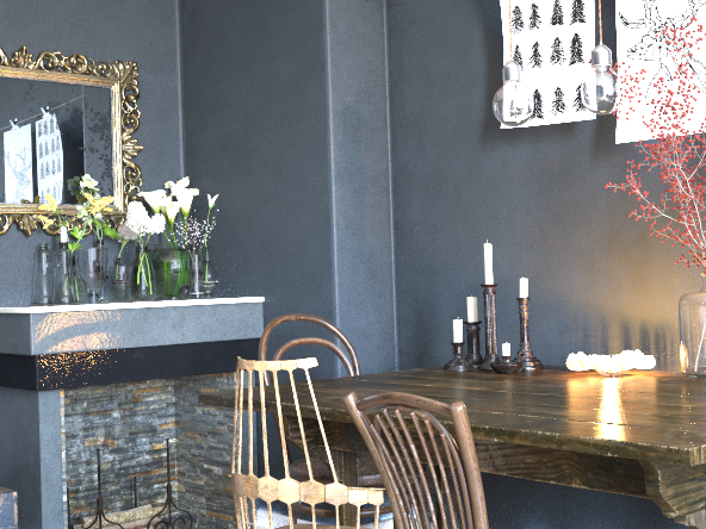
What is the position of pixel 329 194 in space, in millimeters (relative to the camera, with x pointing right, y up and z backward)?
(-88, 268, -4068)

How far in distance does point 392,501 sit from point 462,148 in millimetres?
2076

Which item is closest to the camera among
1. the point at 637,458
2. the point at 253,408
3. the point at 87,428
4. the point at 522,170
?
the point at 637,458

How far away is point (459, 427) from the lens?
72.6 inches

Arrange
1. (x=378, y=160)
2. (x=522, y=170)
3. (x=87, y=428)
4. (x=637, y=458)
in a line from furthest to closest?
(x=87, y=428) → (x=378, y=160) → (x=522, y=170) → (x=637, y=458)

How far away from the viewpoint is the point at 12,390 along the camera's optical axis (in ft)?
13.3

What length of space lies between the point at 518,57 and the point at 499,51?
0.70 feet

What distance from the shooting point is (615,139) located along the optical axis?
10.6ft

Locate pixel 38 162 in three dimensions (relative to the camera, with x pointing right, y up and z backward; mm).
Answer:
(-1299, 423, -4464)

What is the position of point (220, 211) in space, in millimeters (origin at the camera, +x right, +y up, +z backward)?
(-581, 233, -4681)

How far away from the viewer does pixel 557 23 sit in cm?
344

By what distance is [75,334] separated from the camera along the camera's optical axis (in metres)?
3.92

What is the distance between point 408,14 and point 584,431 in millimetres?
2527

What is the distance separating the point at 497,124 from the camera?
3.79 meters

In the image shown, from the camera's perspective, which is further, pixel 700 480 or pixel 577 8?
pixel 577 8

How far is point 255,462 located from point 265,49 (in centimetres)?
172

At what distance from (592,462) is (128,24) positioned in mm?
3299

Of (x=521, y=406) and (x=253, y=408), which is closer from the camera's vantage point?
(x=521, y=406)

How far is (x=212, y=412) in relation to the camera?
14.9 feet

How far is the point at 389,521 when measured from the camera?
4158 mm

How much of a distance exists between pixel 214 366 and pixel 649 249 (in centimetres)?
186

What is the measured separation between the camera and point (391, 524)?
13.7 feet

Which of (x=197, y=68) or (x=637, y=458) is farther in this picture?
(x=197, y=68)
